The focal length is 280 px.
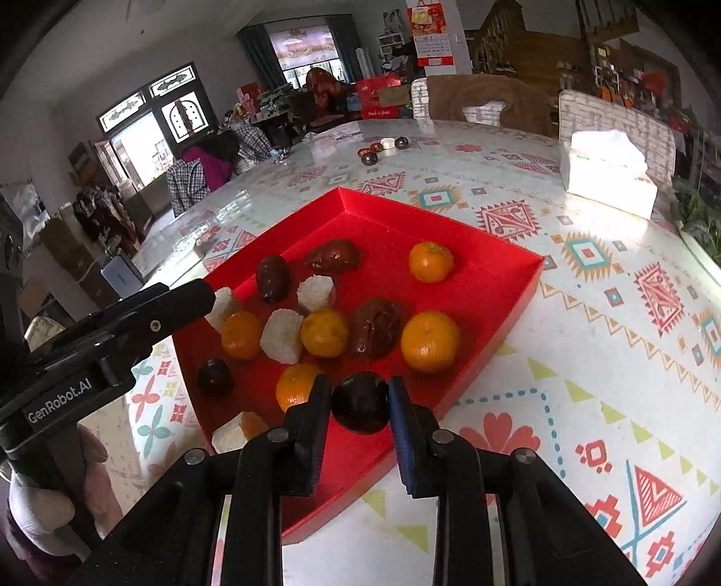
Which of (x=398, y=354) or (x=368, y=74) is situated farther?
(x=368, y=74)

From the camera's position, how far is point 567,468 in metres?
0.099

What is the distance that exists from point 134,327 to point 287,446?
0.074 meters

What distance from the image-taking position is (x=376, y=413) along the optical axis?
4.24 inches

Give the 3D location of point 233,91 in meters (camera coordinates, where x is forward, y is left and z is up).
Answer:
(3.397, 2.192, 3.923)

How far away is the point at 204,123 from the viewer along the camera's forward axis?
3488mm

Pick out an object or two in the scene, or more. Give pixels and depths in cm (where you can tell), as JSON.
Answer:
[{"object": "red tray", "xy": [505, 316]}, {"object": "dark round fruit", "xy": [362, 402], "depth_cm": 10.8}, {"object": "table", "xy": [586, 383], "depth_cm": 12.5}]

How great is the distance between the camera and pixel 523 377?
0.144 metres

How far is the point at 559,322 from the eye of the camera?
15.8cm

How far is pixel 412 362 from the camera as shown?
0.149 metres

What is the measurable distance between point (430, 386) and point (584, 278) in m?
0.166

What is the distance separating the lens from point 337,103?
2.794 m

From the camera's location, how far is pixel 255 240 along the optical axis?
261 millimetres

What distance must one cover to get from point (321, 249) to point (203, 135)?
524.1 cm

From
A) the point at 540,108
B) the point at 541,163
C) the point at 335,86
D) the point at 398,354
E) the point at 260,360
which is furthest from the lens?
the point at 335,86

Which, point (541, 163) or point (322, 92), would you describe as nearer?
point (541, 163)

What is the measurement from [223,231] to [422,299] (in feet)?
1.158

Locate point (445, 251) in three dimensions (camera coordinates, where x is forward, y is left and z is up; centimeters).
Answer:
(19.2, -6.5, 4.4)
